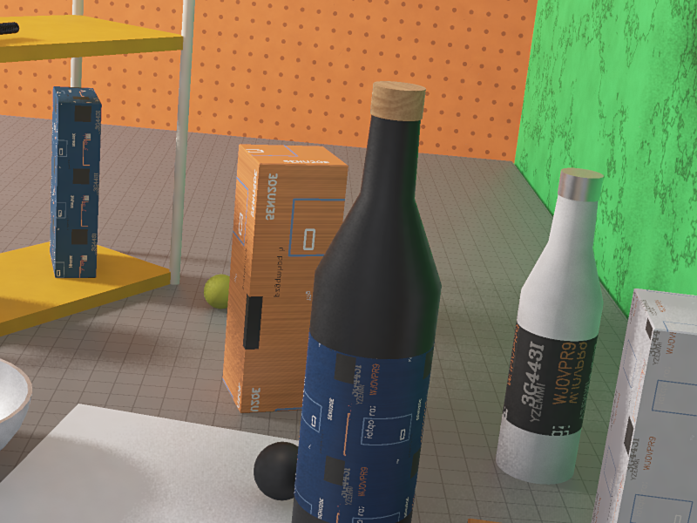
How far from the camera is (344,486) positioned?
680mm

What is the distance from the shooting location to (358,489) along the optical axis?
0.680m

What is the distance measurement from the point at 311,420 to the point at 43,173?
99.8cm

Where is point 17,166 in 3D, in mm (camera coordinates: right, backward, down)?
(-461, -1592, -132)

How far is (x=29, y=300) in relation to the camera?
1.070m

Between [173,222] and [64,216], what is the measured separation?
0.112 metres

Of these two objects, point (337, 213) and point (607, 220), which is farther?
point (607, 220)

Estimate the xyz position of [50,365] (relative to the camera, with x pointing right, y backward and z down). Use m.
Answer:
(-0.252, -0.966, 0.088)

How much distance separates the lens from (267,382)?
0.912m

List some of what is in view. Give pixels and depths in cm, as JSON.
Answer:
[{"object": "box", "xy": [277, 268], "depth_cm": 88.4}]

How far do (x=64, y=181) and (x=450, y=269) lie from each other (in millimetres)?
463

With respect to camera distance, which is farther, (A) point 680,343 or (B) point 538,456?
(B) point 538,456

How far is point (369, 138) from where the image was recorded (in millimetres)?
649

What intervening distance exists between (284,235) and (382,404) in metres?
0.246

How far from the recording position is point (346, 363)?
65.8 cm

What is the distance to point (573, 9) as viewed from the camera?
1626mm

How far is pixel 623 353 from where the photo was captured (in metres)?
0.652

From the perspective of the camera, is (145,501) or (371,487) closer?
(371,487)
